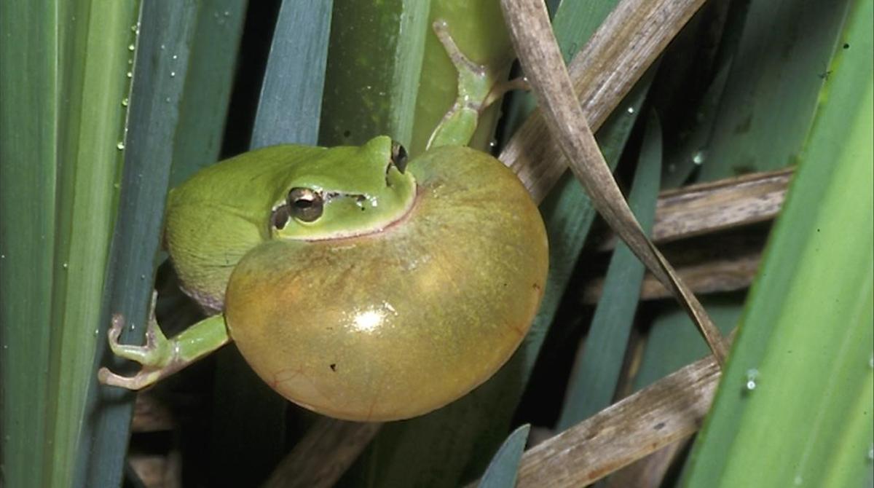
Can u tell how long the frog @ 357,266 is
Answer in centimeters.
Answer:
4.2 centimeters.
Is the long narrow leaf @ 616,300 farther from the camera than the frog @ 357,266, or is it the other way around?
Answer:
The long narrow leaf.
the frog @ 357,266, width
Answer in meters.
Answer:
0.027 meters.
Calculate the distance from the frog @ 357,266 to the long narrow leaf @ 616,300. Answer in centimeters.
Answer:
5.0 centimeters.
